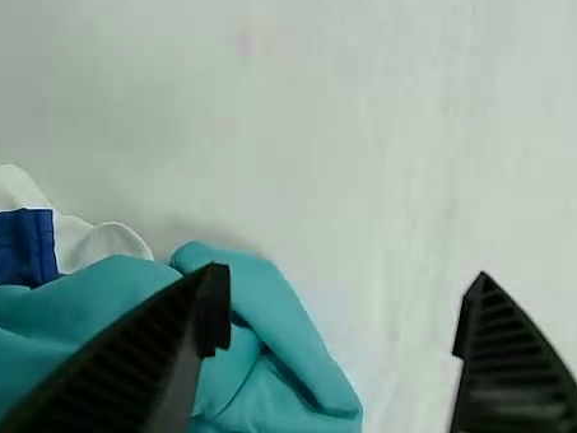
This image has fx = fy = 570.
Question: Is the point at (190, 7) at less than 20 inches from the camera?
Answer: Yes.

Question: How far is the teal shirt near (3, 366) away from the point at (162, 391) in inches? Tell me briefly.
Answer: ~5.1 inches

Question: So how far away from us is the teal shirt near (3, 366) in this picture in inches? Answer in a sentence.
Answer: It's 7.7 inches away.

